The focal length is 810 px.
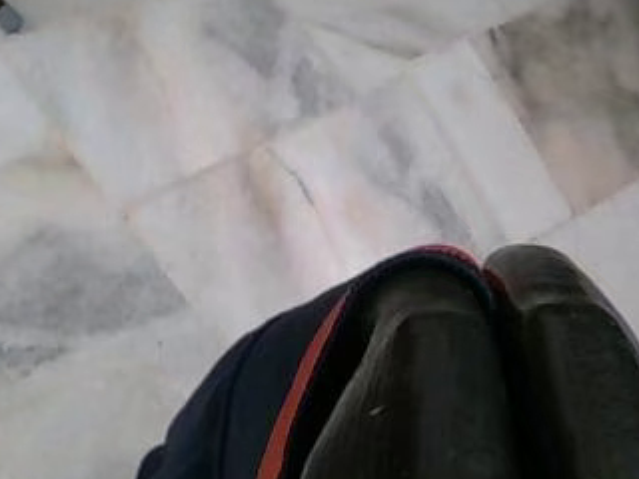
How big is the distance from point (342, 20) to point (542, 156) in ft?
1.057

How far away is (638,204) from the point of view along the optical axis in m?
1.053

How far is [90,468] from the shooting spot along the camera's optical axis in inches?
30.17

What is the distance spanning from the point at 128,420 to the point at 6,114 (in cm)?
37.8

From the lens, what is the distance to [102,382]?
809mm

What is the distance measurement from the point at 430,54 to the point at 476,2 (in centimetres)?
13.8

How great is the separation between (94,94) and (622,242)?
26.32 inches

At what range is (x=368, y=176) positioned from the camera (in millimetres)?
988

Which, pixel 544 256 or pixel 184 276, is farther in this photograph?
pixel 184 276

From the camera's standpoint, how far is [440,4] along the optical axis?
3.821 ft

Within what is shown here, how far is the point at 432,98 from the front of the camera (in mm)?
1071

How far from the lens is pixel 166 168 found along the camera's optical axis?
0.940 metres

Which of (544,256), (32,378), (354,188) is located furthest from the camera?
(354,188)

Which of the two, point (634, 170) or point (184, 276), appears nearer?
point (184, 276)

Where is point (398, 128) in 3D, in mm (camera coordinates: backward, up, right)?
(-1034, 140, 101)

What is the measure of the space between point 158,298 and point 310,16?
457mm

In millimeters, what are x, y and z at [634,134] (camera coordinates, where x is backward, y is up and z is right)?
(-1116, 147, 440)

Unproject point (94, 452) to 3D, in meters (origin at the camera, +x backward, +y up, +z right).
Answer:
(-0.774, -0.202, -0.213)

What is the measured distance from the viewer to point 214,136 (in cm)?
97.4

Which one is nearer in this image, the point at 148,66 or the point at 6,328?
the point at 6,328

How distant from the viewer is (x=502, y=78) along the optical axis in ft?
3.666

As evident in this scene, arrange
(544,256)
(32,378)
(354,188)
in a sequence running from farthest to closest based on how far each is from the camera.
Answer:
(354,188)
(32,378)
(544,256)

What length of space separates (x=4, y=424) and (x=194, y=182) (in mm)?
329
